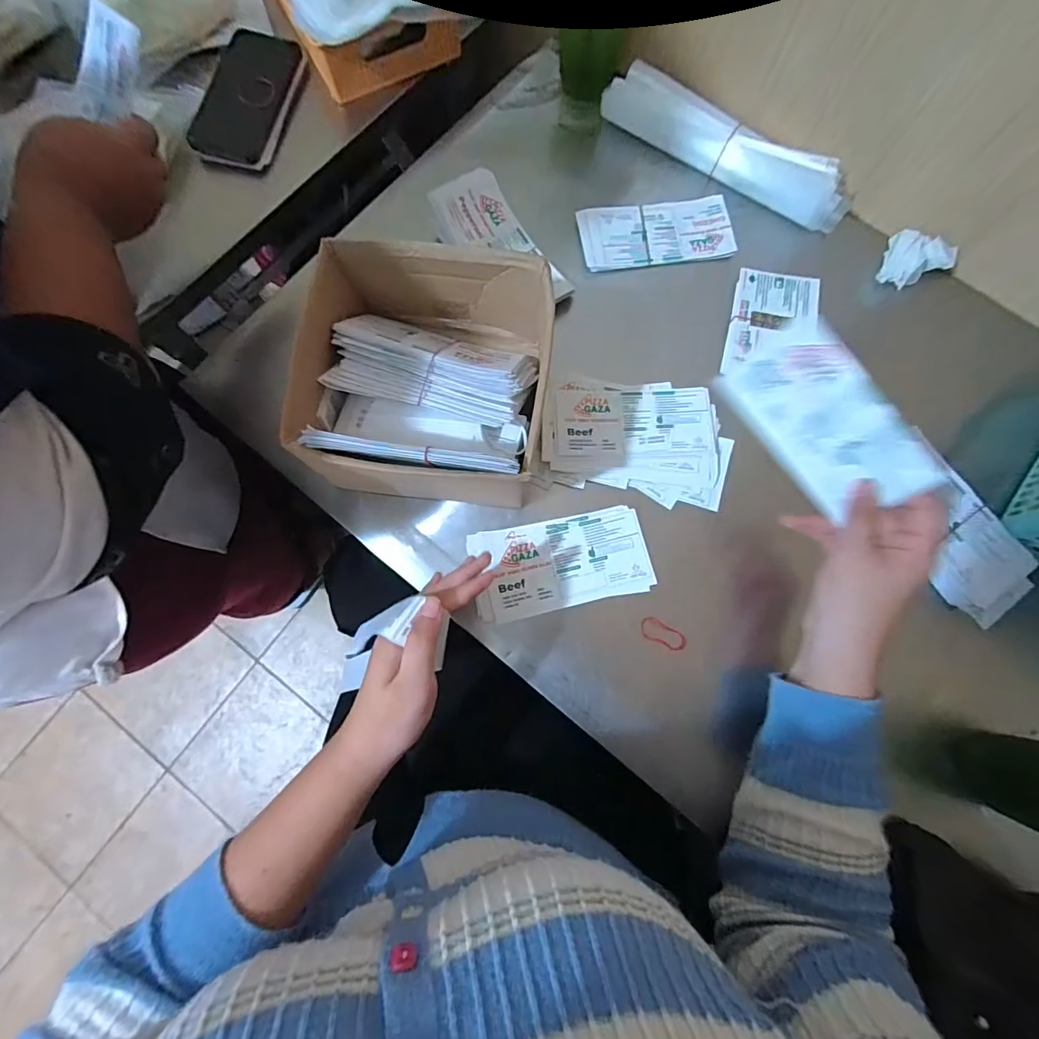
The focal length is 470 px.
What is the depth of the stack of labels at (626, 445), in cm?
44.8
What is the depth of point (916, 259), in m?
0.453
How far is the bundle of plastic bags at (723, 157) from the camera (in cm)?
48.9
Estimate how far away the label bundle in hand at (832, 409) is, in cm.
34.7
